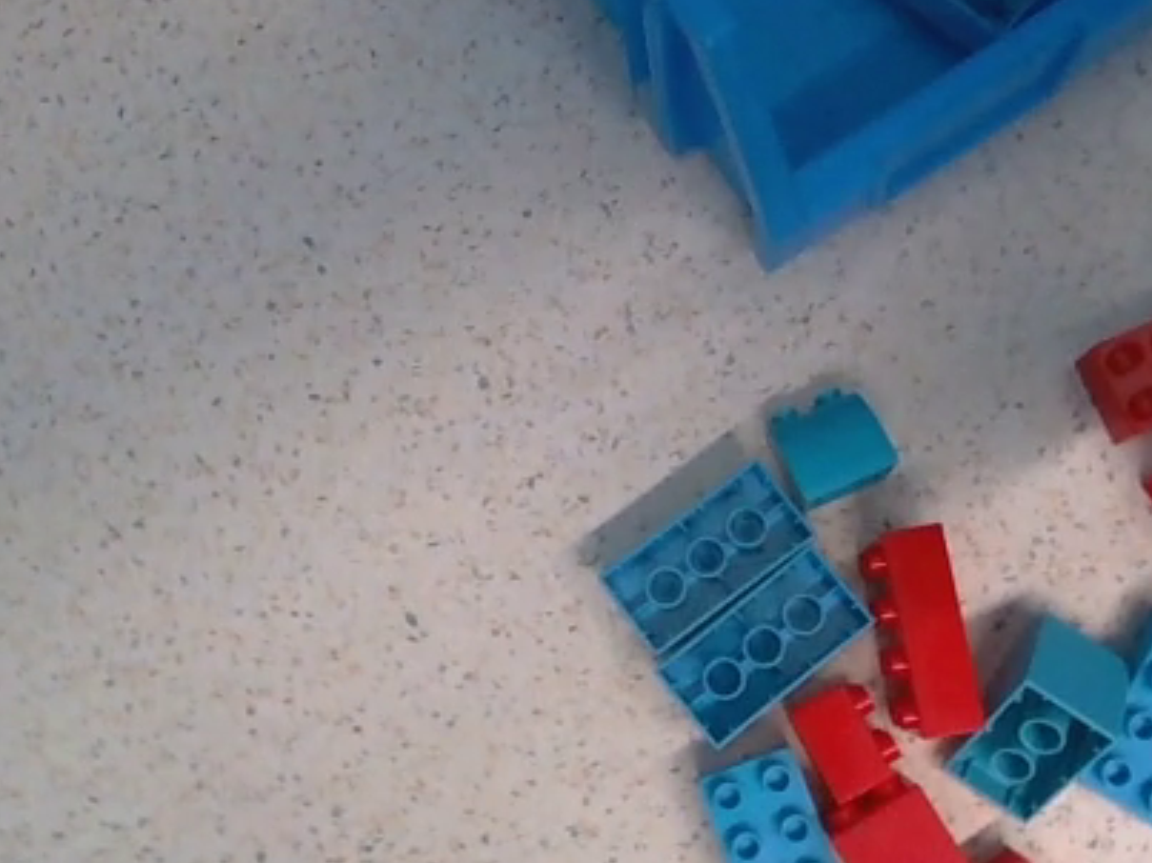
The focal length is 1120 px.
How long is the red lego at x=936, y=701 at its longest point?
63 millimetres
How long is the light blue brick at x=744, y=530 physically?
63 millimetres
width of the light blue brick at x=744, y=530?
31 millimetres
What's the minimum gripper opening that fits around the red lego at x=936, y=701?
26 millimetres
